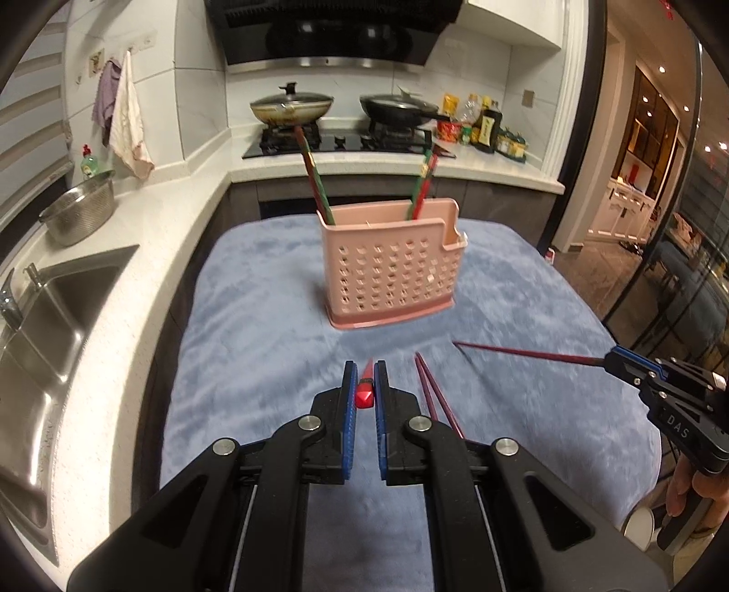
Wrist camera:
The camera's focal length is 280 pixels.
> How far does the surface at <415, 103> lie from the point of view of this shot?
Somewhere near 902 millimeters.
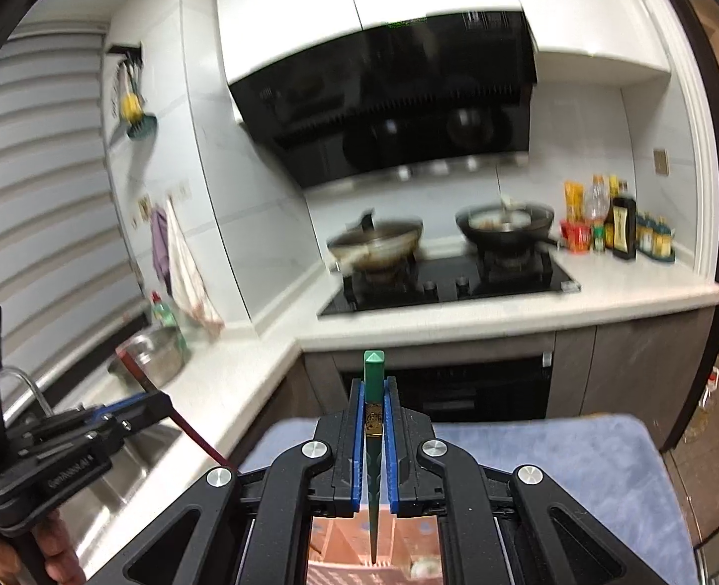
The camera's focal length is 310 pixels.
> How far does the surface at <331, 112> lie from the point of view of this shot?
Somewhere near 829 millimeters.
